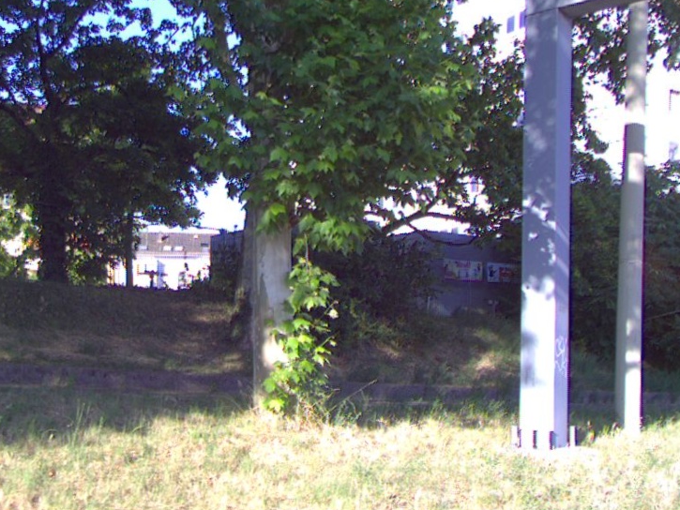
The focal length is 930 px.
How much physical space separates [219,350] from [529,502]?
12.2 m

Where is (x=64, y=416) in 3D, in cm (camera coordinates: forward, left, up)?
(952, 291, -164)

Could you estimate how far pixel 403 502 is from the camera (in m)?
7.86

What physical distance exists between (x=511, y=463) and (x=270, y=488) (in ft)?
8.34

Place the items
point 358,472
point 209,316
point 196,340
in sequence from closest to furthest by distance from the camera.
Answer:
point 358,472
point 196,340
point 209,316

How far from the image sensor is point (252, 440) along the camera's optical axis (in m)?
9.82

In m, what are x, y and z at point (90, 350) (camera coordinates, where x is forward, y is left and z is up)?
(17.34, 4.74, -1.71)

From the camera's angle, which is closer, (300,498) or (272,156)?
(300,498)

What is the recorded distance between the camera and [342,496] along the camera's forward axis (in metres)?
7.79

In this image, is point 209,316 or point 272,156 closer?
point 272,156

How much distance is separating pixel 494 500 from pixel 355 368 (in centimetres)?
1266

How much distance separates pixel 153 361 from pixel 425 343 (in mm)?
9851

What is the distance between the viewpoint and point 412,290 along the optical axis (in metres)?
26.1

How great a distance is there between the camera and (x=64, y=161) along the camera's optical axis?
75.9ft

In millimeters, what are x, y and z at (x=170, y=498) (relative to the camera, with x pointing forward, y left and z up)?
(7502, 1384, -1933)

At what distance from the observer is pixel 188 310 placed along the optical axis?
2165cm

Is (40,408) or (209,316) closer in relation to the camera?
(40,408)

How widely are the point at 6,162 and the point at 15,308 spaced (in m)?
6.88

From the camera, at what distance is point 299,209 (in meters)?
10.7

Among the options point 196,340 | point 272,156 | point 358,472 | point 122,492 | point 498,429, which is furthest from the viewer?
point 196,340

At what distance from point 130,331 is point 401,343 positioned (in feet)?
26.5

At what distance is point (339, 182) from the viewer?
10.0 meters

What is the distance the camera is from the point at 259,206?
1100 centimetres
